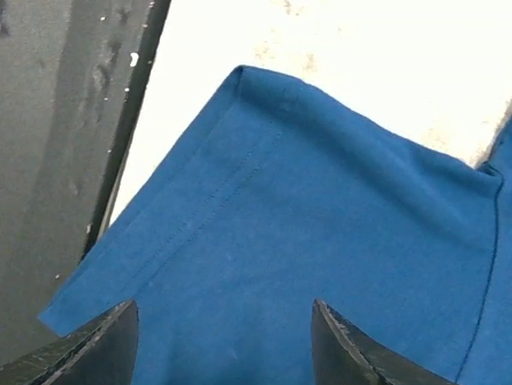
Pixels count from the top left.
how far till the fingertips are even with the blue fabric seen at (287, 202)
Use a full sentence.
In the gripper's forward direction, the gap from the tips to the blue fabric seen at (287, 202) measures 0.069 meters.
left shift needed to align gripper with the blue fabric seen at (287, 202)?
No.
